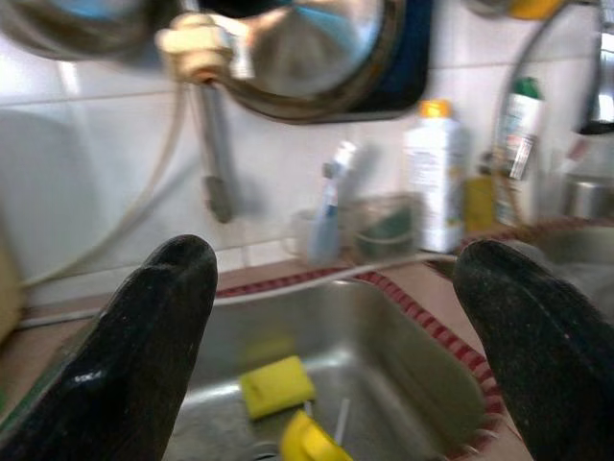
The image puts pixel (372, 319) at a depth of 53.9 cm.
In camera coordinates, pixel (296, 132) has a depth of 58.3 cm.
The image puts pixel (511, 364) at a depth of 7.9 cm.
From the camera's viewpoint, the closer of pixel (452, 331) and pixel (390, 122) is pixel (452, 331).
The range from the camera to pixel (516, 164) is 62.4 cm.
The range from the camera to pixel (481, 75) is 64.2 cm.
